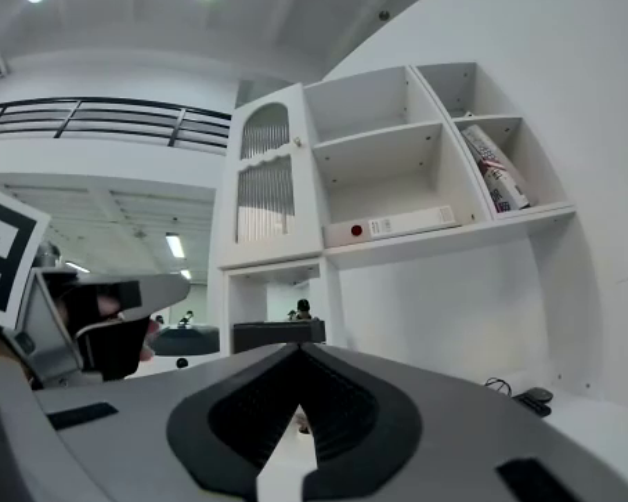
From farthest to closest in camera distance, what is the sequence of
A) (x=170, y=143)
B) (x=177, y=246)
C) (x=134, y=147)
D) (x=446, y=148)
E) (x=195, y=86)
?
(x=177, y=246) > (x=195, y=86) > (x=170, y=143) > (x=134, y=147) > (x=446, y=148)

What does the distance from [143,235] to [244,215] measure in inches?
147.66

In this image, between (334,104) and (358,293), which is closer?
(334,104)

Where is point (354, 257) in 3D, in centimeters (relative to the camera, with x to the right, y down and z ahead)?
(10.4, 1.8, 52.7)

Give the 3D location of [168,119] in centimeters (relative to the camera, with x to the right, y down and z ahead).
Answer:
(-181.4, -162.7, 199.3)

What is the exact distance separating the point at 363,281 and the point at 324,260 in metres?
0.81

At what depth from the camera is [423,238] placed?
16.84 inches

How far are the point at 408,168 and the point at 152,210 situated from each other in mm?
3125

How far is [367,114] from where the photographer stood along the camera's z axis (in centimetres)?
77.4

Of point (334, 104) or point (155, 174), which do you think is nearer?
point (334, 104)

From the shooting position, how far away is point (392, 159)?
2.076ft

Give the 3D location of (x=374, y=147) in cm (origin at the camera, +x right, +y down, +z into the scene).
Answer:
(18.3, -31.0, 57.6)

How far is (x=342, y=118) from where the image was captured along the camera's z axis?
790 mm

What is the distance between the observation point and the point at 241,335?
19.34 inches

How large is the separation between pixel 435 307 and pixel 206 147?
2.76 metres

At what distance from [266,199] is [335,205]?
0.986 feet

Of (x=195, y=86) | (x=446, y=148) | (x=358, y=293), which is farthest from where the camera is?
(x=195, y=86)

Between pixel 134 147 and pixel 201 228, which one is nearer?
pixel 134 147

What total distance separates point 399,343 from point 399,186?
2.602 feet

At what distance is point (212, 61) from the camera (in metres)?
2.40

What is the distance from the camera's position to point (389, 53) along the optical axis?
3.706ft

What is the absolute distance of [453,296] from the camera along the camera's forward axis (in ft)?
2.65

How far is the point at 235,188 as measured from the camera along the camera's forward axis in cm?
58.6
